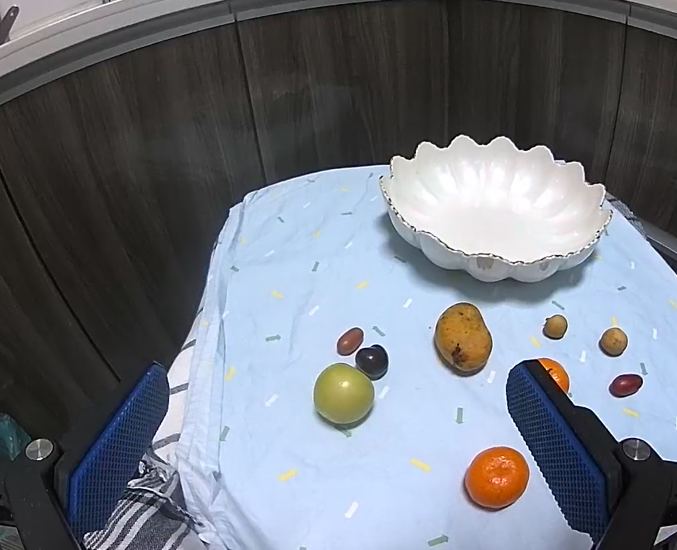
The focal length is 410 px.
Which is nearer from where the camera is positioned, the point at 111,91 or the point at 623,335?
the point at 623,335

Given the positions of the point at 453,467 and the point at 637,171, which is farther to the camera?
the point at 637,171

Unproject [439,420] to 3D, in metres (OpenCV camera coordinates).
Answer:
(0.082, 0.120, 0.315)

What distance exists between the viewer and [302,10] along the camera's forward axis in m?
0.55

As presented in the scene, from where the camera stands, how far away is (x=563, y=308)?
38.8 cm

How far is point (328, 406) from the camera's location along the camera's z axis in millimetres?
303

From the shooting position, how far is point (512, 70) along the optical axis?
0.65 meters

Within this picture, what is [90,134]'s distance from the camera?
0.48 m

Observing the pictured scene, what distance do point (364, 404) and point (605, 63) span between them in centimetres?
61.0

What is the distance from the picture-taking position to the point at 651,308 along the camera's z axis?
361 millimetres

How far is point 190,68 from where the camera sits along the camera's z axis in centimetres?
51.4

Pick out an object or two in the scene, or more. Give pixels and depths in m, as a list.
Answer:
- mango (463, 337): 0.339 m
- light blue cloth (396, 474): 0.282 m
- dark plum (373, 360): 0.349 m
- white scalloped bowl (497, 209): 0.530 m
- green apple (344, 394): 0.302 m

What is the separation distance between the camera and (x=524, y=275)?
38.1 cm

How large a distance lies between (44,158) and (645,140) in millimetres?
900

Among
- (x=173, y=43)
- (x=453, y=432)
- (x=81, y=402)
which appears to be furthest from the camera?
(x=81, y=402)

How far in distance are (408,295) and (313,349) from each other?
118 mm

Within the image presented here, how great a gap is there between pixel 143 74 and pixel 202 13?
0.12 meters

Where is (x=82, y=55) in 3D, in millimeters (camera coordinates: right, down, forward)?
(-343, -285, 413)
